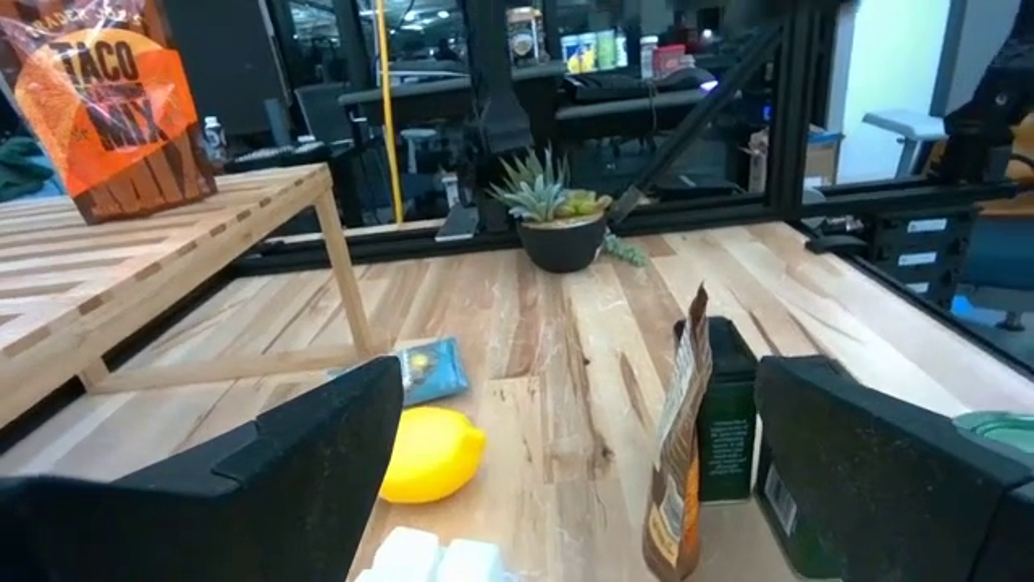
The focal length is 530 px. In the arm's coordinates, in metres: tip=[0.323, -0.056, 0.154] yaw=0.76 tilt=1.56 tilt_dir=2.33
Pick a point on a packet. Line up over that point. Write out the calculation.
Packet: at (94, 75)
Going straight down, the gripper lands: below the image
Offset right in the image ~ -0.227 m
Offset up in the image ~ 0.198 m
Image right, in the arm's axes = (cos(yaw), sin(yaw)) = (cos(0.76), sin(0.76)) = (0.725, 0.689)
Image up, in the arm's axes = (-sin(yaw), cos(yaw)) = (-0.689, 0.725)
Move = offset right * image right + offset up * image up = -0.227 * (0.725, 0.689) + 0.198 * (-0.689, 0.725) = (-0.301, -0.013) m
Goal = tip + move = (0.323, -0.056) + (-0.301, -0.013) = (0.022, -0.069) m
Length of the move = sqrt((-0.301)**2 + (-0.013)**2) = 0.301 m
Lined up before the move (within 0.02 m)? 0.301 >= 0.02, so no
